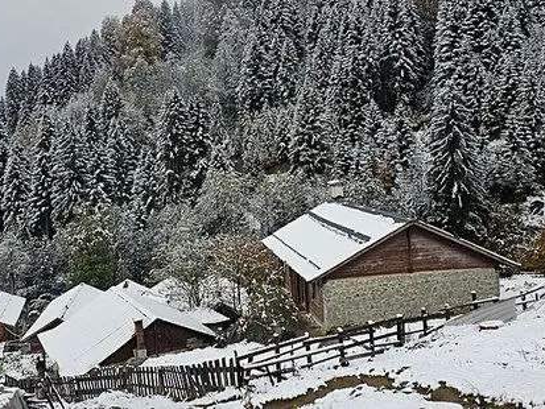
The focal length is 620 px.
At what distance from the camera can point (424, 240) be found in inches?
1044

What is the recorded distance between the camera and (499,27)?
6480 centimetres

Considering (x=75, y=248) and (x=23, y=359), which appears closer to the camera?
(x=23, y=359)

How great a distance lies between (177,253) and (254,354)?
24928mm

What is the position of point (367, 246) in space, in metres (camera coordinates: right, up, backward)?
(3.76, -1.66, -25.37)

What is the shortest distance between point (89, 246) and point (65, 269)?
24.9 ft

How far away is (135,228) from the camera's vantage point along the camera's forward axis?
54.5 meters

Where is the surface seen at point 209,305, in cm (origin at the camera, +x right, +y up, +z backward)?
(-403, -641, -3923)

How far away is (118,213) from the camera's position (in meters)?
54.7

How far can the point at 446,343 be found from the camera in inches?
611

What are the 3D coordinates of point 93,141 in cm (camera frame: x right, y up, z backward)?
(-1957, 685, -6630)

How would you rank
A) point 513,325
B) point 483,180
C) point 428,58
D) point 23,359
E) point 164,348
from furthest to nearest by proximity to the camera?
1. point 428,58
2. point 483,180
3. point 23,359
4. point 164,348
5. point 513,325

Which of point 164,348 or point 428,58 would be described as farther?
point 428,58

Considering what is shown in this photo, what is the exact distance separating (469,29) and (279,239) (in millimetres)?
40735

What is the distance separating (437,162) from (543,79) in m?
18.0

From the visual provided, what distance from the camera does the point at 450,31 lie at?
6489 centimetres

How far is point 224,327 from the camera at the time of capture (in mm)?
35281

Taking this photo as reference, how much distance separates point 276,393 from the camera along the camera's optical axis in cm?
1441

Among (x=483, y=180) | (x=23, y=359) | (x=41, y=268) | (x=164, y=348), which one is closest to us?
(x=164, y=348)

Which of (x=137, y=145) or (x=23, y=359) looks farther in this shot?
(x=137, y=145)

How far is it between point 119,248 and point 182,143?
12.9 m

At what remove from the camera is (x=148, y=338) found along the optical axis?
2882 cm

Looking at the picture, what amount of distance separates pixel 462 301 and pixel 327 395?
15900mm
